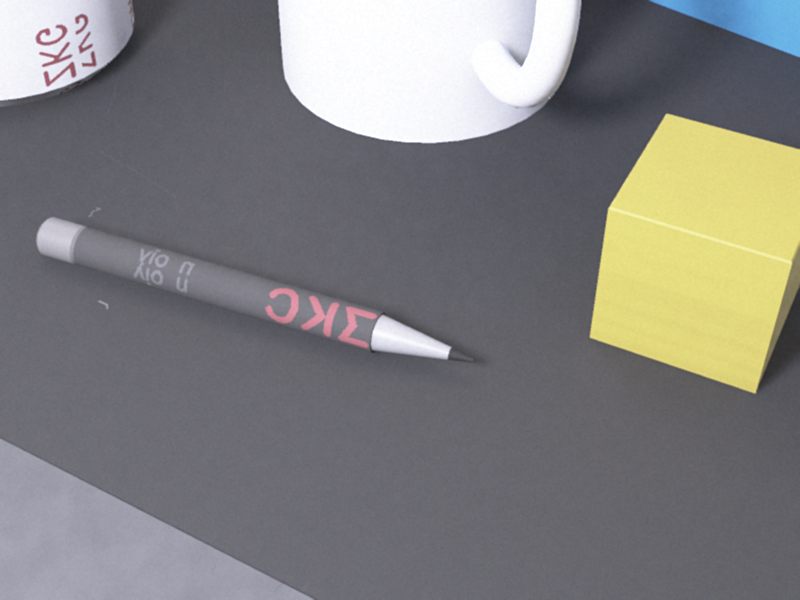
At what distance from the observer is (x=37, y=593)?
50.16 inches

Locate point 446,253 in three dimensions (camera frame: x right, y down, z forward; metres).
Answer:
(0.011, -0.011, 0.311)

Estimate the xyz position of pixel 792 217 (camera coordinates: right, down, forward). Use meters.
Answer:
(0.081, -0.017, 0.261)

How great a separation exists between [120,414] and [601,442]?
0.103 metres

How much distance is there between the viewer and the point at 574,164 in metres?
0.337

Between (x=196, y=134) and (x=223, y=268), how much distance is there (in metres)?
0.068

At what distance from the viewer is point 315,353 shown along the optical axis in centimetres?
28.6

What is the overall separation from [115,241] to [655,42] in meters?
0.178

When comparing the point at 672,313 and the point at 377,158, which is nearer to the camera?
the point at 672,313

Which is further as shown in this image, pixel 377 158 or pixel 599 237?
pixel 377 158

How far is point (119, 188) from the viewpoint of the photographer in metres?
0.330

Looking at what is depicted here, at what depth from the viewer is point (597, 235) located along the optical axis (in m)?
0.316

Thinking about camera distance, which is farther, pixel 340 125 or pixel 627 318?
pixel 340 125

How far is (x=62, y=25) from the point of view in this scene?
0.343 m

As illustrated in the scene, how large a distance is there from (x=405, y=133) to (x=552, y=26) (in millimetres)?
68

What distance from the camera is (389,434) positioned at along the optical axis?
268 mm

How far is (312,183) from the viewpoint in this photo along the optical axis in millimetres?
331
